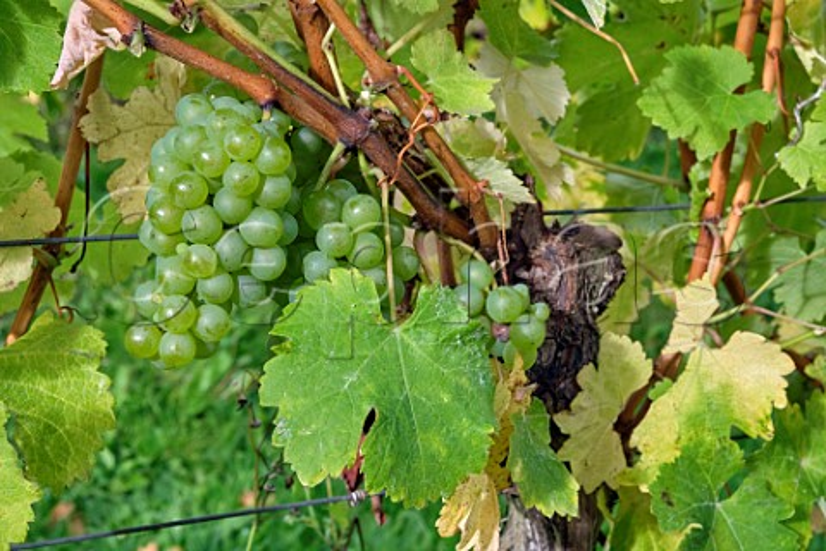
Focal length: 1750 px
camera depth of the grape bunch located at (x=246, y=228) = 28.3 inches.
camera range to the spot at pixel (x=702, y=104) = 35.1 inches.
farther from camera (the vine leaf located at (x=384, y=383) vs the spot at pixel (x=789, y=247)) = The spot at pixel (x=789, y=247).
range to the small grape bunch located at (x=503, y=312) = 29.7 inches.
